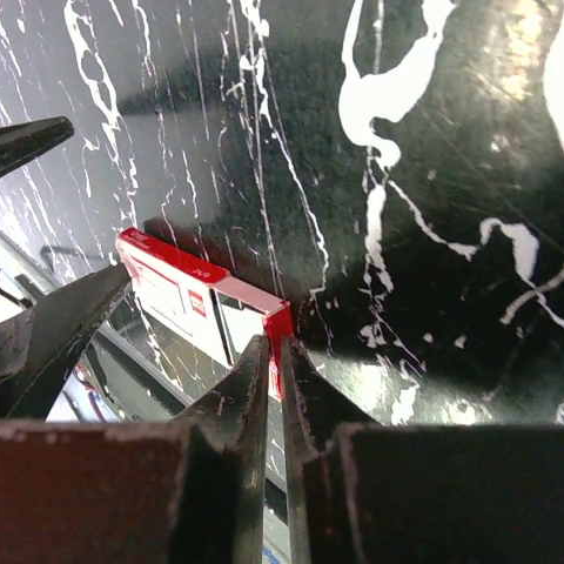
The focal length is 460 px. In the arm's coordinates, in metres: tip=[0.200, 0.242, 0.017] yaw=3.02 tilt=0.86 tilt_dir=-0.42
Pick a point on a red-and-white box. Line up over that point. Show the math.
Red-and-white box: pixel (215, 310)
Spot straight below the gripper: (276, 346)
Error right in the picture ≈ -0.027 m
Error up in the picture ≈ 0.001 m
Picture right, in the arm's axes = (cos(yaw), sin(yaw)) = (cos(3.02), sin(3.02)) = (-0.993, 0.121)
Picture up, in the arm's axes = (-sin(yaw), cos(yaw)) = (-0.121, -0.993)
Move = error right * picture right + error up * picture up = -0.027 * (-0.993, 0.121) + 0.001 * (-0.121, -0.993) = (0.027, -0.004) m
New position = tip + move = (0.200, 0.242) + (0.027, -0.004) = (0.227, 0.238) m
Length of the move = sqrt(0.027^2 + (-0.004)^2) = 0.027 m
Lined up already (within 0.02 m)? 0.027 >= 0.02, so no
